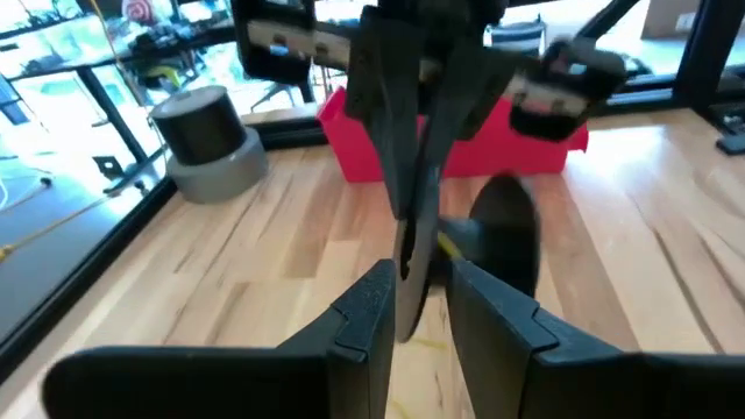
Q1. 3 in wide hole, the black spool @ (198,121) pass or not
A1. No.

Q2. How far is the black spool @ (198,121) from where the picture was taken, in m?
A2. Approx. 0.476 m.

